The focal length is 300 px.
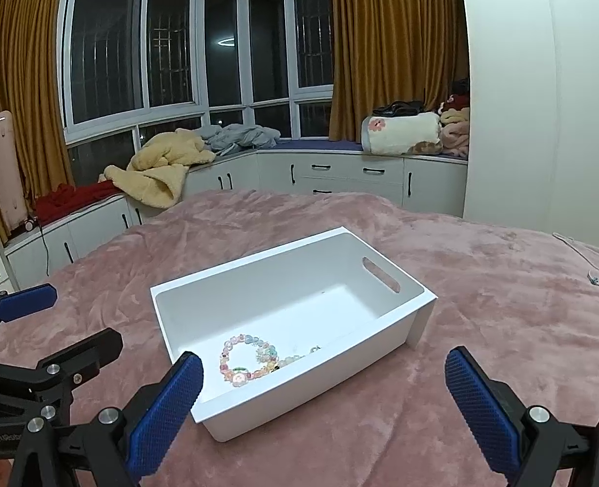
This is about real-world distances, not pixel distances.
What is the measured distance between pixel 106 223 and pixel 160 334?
114.4cm

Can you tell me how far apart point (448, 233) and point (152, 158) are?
1.529 meters

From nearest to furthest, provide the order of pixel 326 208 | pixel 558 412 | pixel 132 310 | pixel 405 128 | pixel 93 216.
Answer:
1. pixel 558 412
2. pixel 132 310
3. pixel 326 208
4. pixel 93 216
5. pixel 405 128

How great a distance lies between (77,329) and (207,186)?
142.2 centimetres

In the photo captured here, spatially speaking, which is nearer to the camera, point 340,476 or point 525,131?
point 340,476

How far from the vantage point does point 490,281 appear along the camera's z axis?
0.480 metres

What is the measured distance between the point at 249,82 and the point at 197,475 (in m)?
3.020

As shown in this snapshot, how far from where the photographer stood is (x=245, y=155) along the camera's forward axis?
2.028 metres

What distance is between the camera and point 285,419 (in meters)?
0.287

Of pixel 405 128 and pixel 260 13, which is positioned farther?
pixel 260 13

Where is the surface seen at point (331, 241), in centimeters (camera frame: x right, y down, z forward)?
(4.6, -0.4, 43.5)

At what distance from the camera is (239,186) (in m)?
2.031

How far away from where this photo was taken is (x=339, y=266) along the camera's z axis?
0.469m

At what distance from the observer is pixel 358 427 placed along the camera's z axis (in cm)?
27.3

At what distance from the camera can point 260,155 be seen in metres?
2.095

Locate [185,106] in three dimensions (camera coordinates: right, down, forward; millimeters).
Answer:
(-951, -1131, 2171)

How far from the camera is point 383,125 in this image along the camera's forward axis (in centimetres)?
153.7

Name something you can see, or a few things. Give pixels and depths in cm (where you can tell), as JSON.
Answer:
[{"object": "pastel bead bracelet", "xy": [247, 363]}, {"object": "thin white cable", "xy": [595, 263]}, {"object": "white rectangular bin", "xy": [277, 253], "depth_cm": 39.2}]
